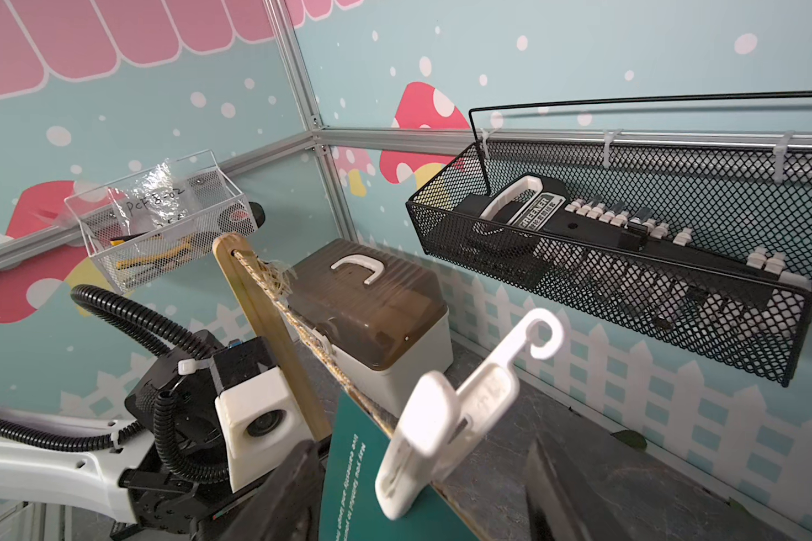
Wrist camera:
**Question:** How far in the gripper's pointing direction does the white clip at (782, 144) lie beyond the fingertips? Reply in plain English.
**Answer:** 24 cm in the pointing direction.

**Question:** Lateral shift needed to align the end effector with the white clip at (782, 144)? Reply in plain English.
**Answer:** 28 cm right to line up with the white clip at (782, 144).

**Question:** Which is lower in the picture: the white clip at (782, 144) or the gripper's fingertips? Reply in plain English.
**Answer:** In the picture, the gripper's fingertips appear lower than the white clip at (782, 144).

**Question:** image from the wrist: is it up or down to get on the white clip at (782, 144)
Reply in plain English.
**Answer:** Up from the camera's view.

